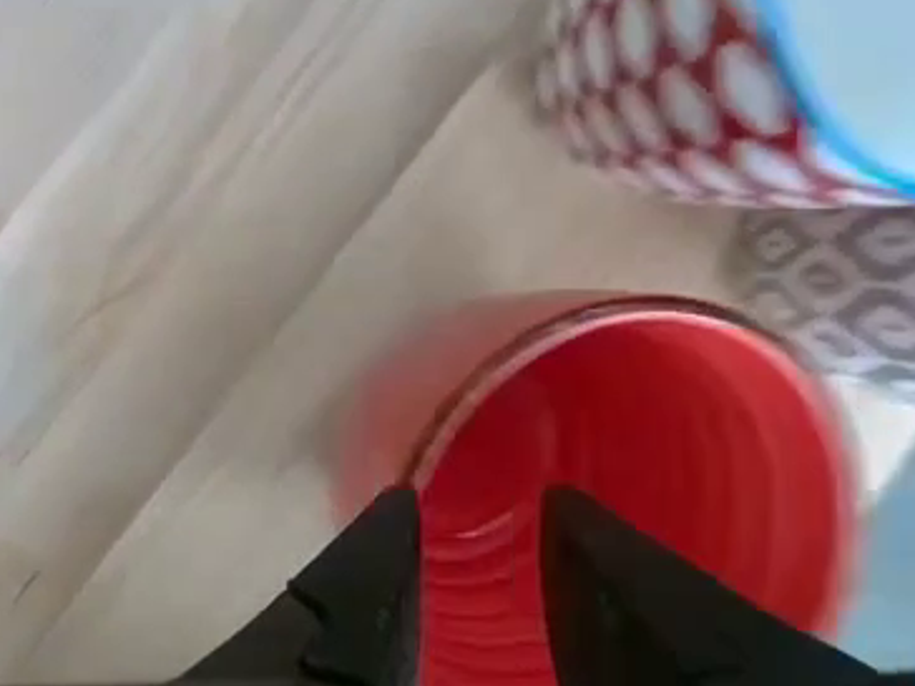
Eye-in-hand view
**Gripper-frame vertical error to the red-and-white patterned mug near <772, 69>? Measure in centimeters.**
up: 5.7cm

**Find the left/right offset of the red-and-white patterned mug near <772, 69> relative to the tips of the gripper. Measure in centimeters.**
right: 4.7cm

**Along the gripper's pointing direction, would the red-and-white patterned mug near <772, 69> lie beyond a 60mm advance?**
no

